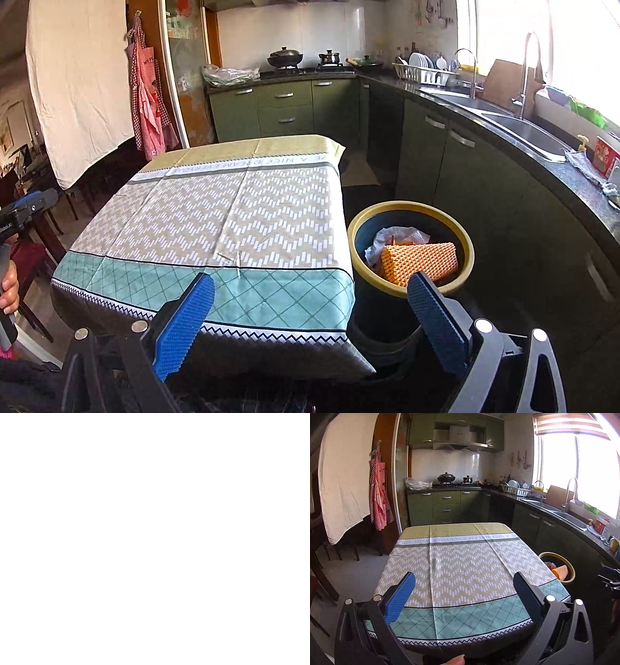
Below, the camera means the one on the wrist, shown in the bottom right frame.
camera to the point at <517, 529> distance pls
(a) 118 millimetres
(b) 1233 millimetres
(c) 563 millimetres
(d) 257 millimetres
(b) 1233 millimetres
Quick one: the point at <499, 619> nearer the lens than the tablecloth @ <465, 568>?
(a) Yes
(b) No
(a) Yes
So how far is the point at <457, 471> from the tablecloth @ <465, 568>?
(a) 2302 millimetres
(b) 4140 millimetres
(a) 2302 millimetres
